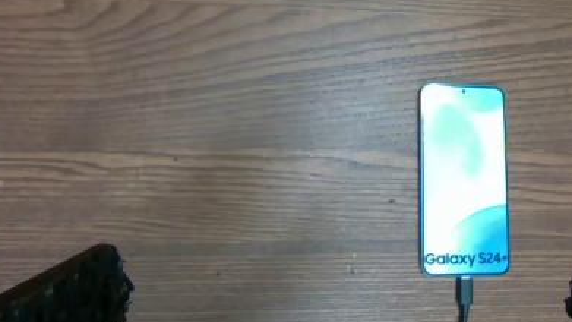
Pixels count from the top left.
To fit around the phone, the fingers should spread 0.075 meters.
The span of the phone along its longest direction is 0.158 meters.
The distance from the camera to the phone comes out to 0.408 meters.
